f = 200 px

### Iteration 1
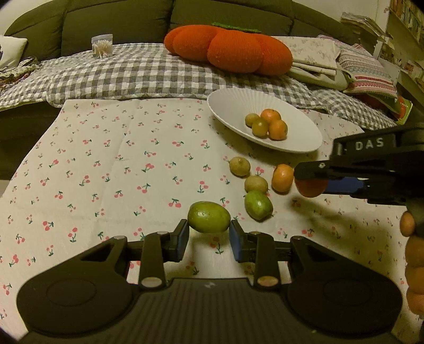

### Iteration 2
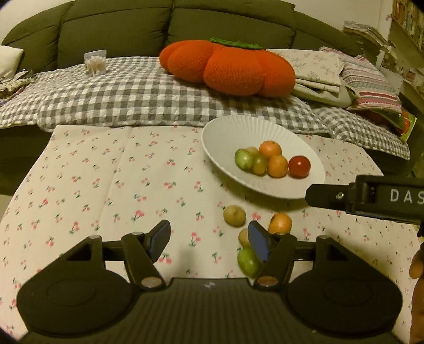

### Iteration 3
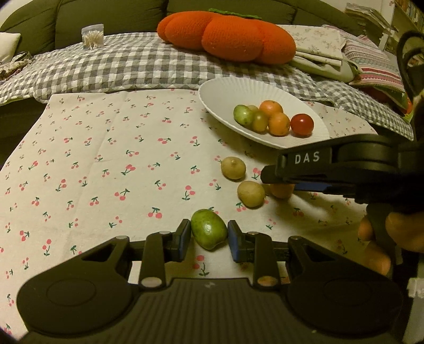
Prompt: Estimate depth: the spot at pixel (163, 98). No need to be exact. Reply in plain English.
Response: In this image, the depth of the spot at pixel (163, 98) is roughly 0.33 m.

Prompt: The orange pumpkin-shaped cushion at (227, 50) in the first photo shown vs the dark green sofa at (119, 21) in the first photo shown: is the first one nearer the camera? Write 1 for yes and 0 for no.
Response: 1

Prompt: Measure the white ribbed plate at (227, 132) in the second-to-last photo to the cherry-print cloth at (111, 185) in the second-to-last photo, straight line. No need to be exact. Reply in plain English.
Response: As the crow flies, the white ribbed plate at (227, 132) in the second-to-last photo to the cherry-print cloth at (111, 185) in the second-to-last photo is 0.21 m.

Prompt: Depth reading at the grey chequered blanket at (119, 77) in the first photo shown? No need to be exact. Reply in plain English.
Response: The grey chequered blanket at (119, 77) in the first photo shown is at a depth of 0.36 m.

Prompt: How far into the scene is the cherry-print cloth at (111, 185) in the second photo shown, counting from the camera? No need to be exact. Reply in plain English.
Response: The range from the camera to the cherry-print cloth at (111, 185) in the second photo shown is 0.25 m.

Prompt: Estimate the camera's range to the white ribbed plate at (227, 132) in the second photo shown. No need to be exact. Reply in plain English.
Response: The white ribbed plate at (227, 132) in the second photo shown appears at a camera distance of 0.33 m.

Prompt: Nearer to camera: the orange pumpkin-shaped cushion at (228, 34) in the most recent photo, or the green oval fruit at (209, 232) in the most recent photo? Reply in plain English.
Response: Between the orange pumpkin-shaped cushion at (228, 34) in the most recent photo and the green oval fruit at (209, 232) in the most recent photo, the one closer to the camera is the green oval fruit.

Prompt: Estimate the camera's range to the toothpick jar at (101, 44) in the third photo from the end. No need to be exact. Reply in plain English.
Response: Relative to the camera, the toothpick jar at (101, 44) in the third photo from the end sits at a depth of 0.43 m.

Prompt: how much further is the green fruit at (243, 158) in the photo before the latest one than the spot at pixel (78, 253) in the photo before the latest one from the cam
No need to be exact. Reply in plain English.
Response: The additional distance from the camera to the green fruit at (243, 158) in the photo before the latest one, beyond the spot at pixel (78, 253) in the photo before the latest one, is 0.21 m.

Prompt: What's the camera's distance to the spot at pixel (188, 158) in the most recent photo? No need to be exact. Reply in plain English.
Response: The spot at pixel (188, 158) in the most recent photo appears at a camera distance of 0.23 m.

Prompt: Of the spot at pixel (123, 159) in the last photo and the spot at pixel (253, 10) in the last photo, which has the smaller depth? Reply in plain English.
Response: Between the spot at pixel (123, 159) in the last photo and the spot at pixel (253, 10) in the last photo, the one more in the foreground is the spot at pixel (123, 159) in the last photo.

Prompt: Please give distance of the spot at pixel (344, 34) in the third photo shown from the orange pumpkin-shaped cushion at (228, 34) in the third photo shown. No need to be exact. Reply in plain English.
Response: Measured point to point, the spot at pixel (344, 34) in the third photo shown and the orange pumpkin-shaped cushion at (228, 34) in the third photo shown are 0.60 m apart.

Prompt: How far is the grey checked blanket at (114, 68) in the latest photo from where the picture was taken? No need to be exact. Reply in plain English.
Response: The range from the camera to the grey checked blanket at (114, 68) in the latest photo is 0.32 m.

